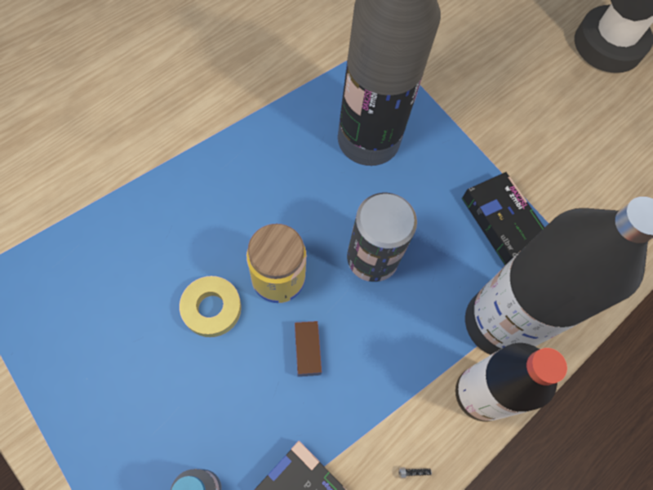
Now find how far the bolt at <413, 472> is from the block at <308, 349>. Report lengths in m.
0.176 metres
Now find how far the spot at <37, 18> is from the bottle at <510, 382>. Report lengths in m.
0.815 metres
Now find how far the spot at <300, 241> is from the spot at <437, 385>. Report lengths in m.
0.237 metres
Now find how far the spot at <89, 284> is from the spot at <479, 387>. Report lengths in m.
0.467 metres
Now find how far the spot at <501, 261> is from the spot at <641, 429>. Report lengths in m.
0.875 metres
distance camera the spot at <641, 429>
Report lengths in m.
1.303 metres
